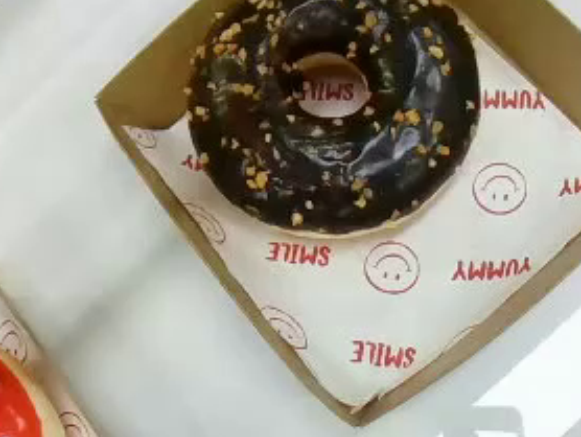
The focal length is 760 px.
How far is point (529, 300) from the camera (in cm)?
22.5
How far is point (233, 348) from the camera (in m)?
0.251
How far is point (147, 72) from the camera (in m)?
0.244
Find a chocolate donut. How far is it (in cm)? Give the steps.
Location: (356, 172)
Edges: (189, 97), (477, 97)
Size in pixels = 477 - 189 = 288 px
Actual size ≈ 8.9 cm
Distance = focal length * actual size / size in pixels = 760 * 8.9 / 288 = 23.5 cm
